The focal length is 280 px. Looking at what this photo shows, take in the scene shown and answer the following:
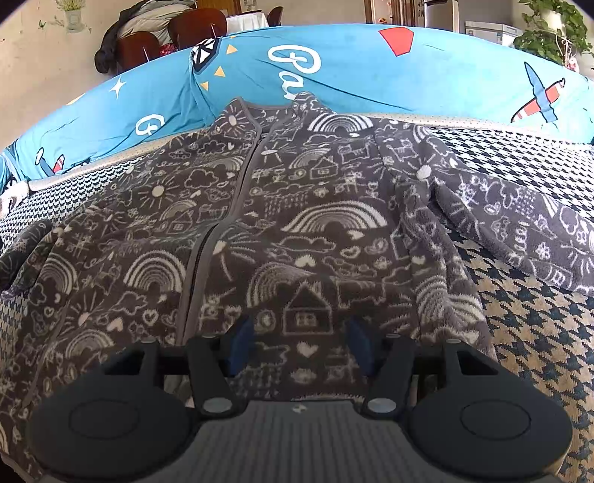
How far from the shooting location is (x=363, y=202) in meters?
0.24

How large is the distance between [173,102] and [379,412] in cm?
53.8

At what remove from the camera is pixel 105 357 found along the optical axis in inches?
5.59

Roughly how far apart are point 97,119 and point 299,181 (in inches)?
20.27

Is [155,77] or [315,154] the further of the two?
[155,77]

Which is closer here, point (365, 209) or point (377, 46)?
point (365, 209)

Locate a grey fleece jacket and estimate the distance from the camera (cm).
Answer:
(296, 221), 24.4 cm

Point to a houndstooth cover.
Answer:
(539,316)

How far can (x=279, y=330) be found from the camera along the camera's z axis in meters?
0.16

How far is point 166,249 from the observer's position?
0.21 metres

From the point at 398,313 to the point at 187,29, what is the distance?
1.81m

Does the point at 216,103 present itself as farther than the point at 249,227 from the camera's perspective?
Yes

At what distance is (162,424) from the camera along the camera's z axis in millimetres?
45

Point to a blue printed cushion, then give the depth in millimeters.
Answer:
(371,72), 384 millimeters

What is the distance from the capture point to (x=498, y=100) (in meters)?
0.36

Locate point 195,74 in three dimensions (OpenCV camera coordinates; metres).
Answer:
(-0.177, -0.296, 0.404)

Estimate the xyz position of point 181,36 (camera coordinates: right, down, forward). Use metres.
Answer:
(-0.682, -1.230, 1.230)

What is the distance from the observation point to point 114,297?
0.660 ft

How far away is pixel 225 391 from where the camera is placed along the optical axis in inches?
2.36
